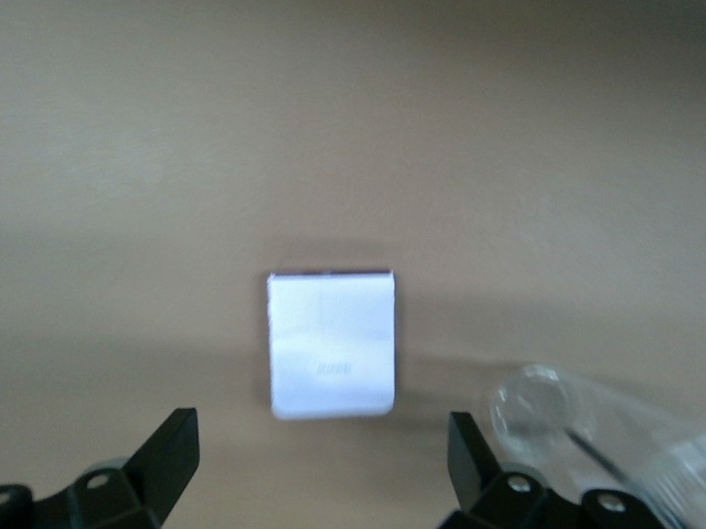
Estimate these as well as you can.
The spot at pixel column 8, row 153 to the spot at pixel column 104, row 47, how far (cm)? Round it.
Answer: Roughly 8 cm.
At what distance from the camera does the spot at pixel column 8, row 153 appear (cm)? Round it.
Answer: 25 cm.
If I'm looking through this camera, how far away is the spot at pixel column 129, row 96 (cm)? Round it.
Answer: About 25 cm from the camera.
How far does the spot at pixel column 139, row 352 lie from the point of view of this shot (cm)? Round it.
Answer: That's 26 cm.
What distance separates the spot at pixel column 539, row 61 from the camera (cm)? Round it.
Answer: 27 cm from the camera.
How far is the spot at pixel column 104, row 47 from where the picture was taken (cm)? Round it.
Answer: I'd say 25 cm.
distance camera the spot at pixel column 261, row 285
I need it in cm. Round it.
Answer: Around 27 cm.
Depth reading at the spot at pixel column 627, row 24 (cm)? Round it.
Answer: Estimated at 27 cm.
